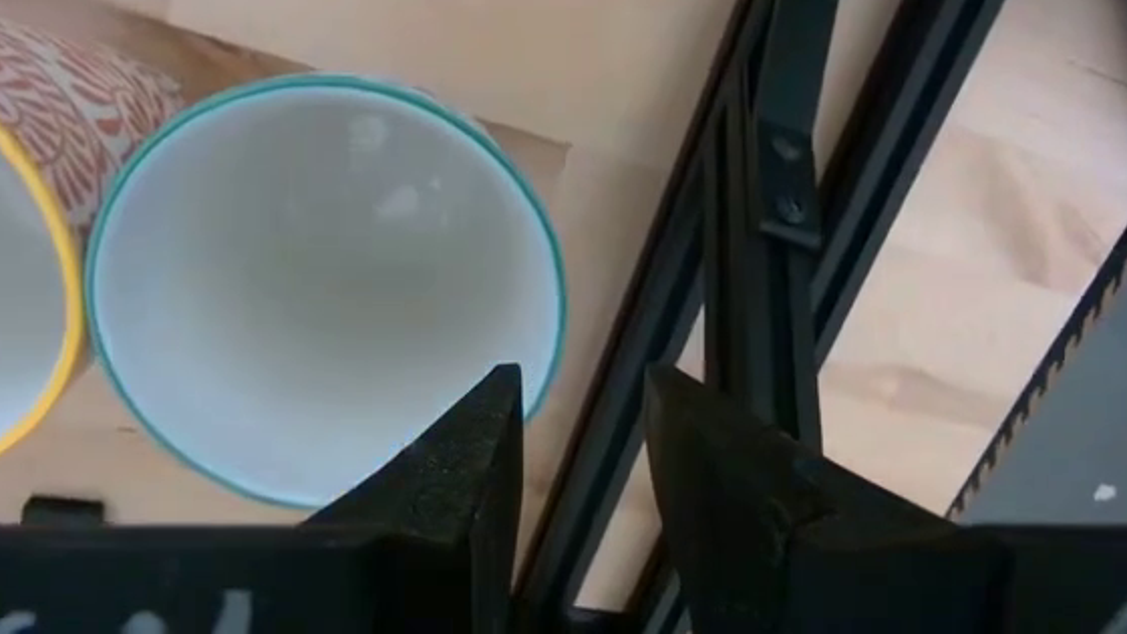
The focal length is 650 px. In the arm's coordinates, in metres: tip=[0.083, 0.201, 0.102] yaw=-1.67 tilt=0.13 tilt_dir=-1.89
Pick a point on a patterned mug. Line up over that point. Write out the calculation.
Patterned mug: pixel (43, 113)
Spot straight below the gripper: (515, 201)
Gap right in the image: about -0.091 m
Gap up in the image: about 0.043 m
Image right, in the arm's axes = (cos(yaw), sin(yaw)) = (cos(-1.67), sin(-1.67)) = (-0.099, -0.995)
Image up, in the arm's axes = (-sin(yaw), cos(yaw)) = (0.995, -0.099)
Move = gap right * image right + gap up * image up = -0.091 * (-0.099, -0.995) + 0.043 * (0.995, -0.099) = (0.052, 0.086) m
Target = tip + move = (0.083, 0.201) + (0.052, 0.086) = (0.135, 0.287) m
Distance to move = sqrt(0.052^2 + 0.086^2) = 0.100 m
Already lined up (within 0.02 m)? 0.100 >= 0.02, so no
